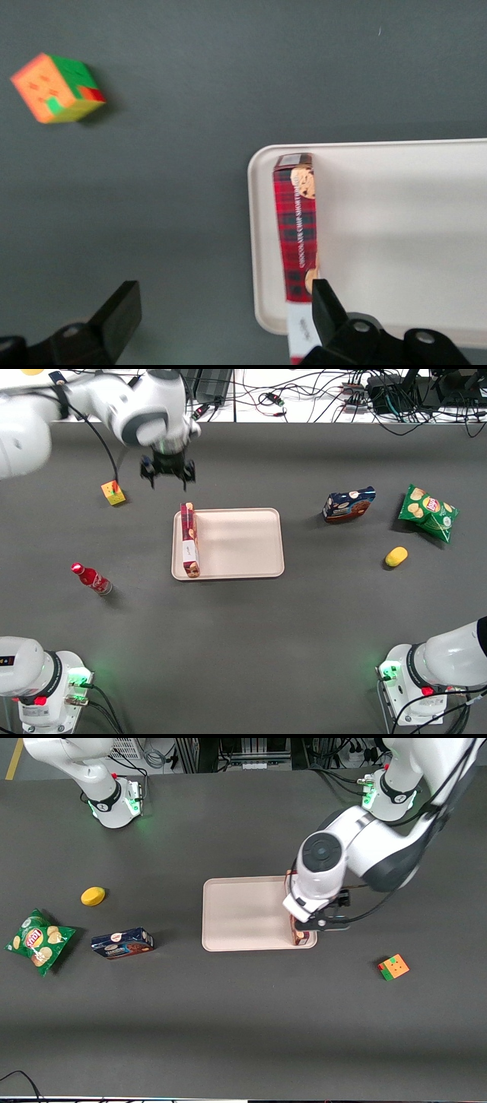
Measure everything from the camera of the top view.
In which direction and by how much should the end effector translate sideways to align with the red plaid box at (296,228)?
Answer: 6.0cm right
Lateral shift needed to align the end effector with the tray at (395,228)?
Answer: 18.9cm right
fingertips to the red plaid box at (296,228), forward component along the gripper's pointing direction only?
Answer: 11.0cm
After a 9.2cm push forward along its pointing axis, is the end effector still shy of the tray at (395,228)?
Answer: yep
